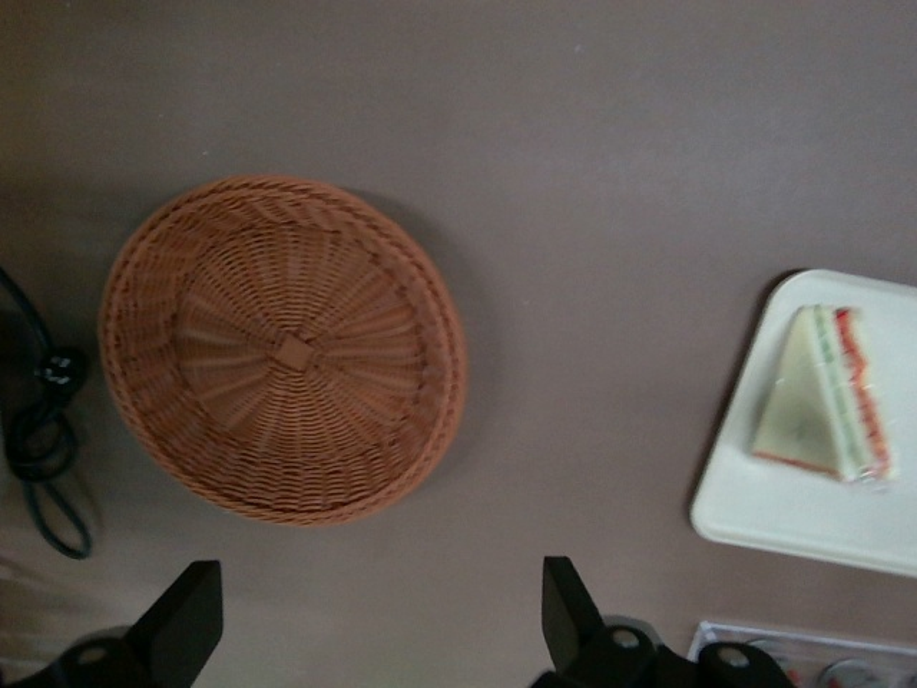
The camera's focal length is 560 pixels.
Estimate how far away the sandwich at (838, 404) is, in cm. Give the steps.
Physical span ≈ 12.9 cm
Endpoints: (818, 473), (859, 337)
Span in pixels = sqrt((859 - 818)^2 + (473 - 337)^2) = 142 px
Depth = focal length * physical span / span in pixels = 560 * 12.9 / 142 = 50.9 cm
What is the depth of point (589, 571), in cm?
55.1
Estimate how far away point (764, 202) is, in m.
0.444
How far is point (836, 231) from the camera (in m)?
0.449
